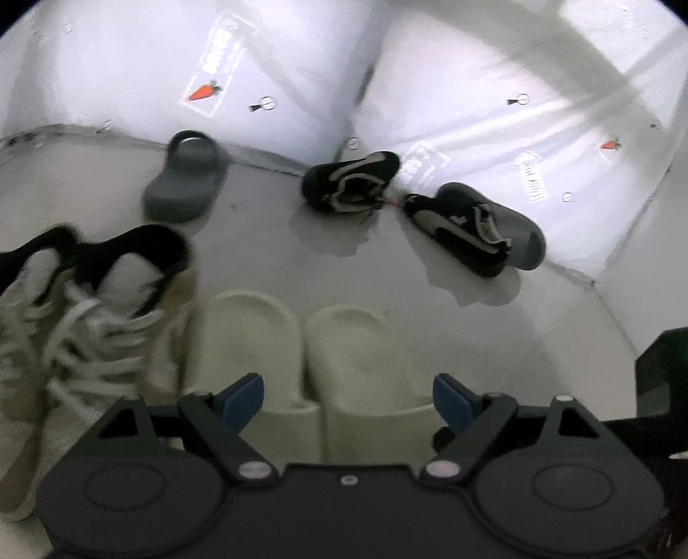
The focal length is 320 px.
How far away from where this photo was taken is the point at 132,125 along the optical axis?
0.49 metres

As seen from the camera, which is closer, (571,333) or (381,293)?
(381,293)

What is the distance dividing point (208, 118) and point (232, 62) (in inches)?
4.88

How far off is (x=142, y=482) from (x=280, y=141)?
622mm

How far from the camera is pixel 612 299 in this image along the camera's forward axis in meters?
0.74

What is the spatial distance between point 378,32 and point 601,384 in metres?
0.76

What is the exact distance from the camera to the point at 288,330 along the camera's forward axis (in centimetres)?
26.2

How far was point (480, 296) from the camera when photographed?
0.50 metres

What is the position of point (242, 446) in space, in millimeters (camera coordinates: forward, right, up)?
(65, -25, -34)

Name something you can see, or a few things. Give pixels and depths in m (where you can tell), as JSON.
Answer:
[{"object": "grey floor", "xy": [267, 241], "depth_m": 0.403}, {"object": "black sneaker", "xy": [460, 232], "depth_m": 0.531}, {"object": "wall", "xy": [129, 65]}, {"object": "pale green slides", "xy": [297, 357], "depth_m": 0.246}, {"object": "tan sneakers", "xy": [99, 318]}]

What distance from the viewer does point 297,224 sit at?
45.7 cm

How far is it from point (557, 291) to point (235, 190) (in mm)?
734

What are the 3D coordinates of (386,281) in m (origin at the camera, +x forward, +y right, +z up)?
(0.428, 0.048, 0.023)

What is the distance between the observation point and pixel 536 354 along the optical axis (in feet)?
1.42

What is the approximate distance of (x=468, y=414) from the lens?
95mm

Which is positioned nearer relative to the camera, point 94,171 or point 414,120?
point 94,171

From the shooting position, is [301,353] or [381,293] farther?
[381,293]

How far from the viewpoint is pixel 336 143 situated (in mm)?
569
